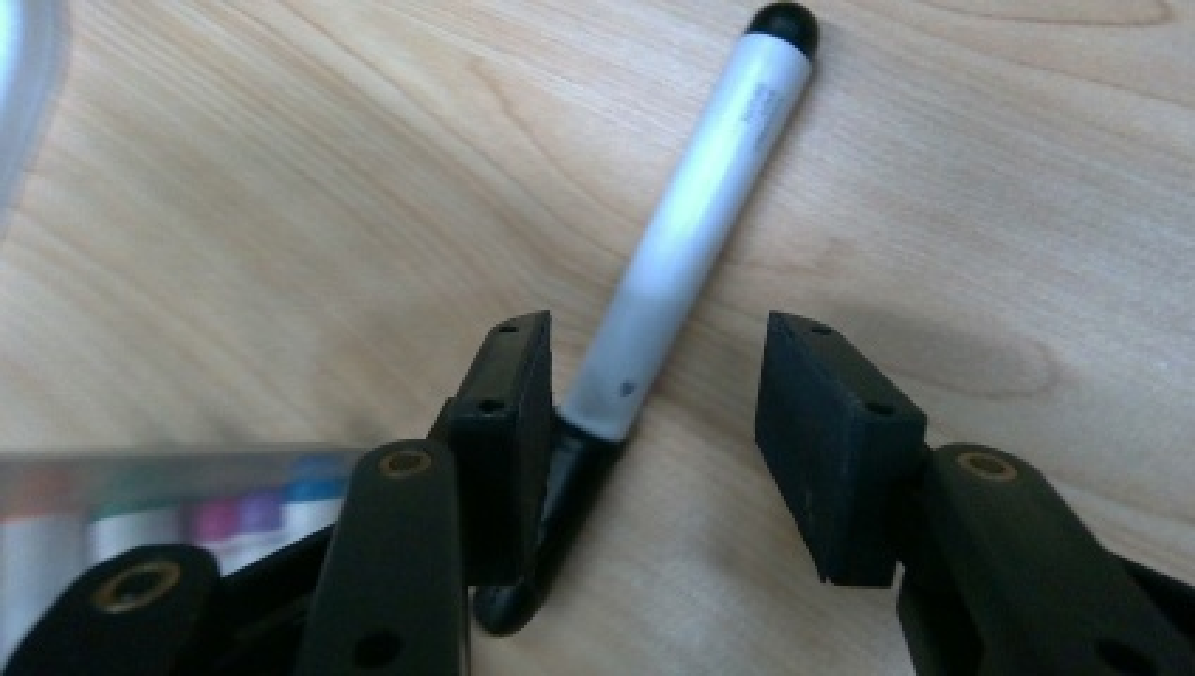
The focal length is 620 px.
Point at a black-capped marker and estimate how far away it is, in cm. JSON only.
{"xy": [765, 77], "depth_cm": 11.2}
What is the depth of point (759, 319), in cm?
12.3
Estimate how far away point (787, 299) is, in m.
0.122
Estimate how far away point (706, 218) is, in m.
0.114
